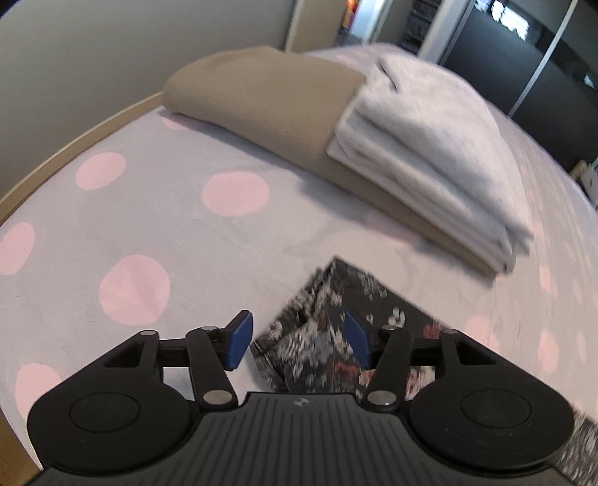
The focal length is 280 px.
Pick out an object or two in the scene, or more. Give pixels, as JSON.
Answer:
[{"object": "leg hems", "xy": [336, 322]}]

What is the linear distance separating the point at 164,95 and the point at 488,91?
7.651 feet

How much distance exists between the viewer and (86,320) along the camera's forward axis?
18.6cm

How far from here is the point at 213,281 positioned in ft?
0.776

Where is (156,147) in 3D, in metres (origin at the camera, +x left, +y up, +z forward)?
(0.185, 0.133, 0.307)

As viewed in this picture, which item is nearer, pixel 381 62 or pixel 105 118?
pixel 381 62

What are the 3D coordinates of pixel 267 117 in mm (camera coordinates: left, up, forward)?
(39, 157, 303)

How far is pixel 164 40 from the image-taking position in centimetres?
88.1

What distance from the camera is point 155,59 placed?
92.6cm

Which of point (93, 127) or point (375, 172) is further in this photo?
point (93, 127)

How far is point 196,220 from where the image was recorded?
26.5 cm

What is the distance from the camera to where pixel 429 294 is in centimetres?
27.3

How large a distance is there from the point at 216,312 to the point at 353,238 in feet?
0.514

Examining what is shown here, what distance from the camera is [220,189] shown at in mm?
291

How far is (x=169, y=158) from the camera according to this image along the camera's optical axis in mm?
302

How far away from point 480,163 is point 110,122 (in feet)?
4.483

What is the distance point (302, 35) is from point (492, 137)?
1918 mm
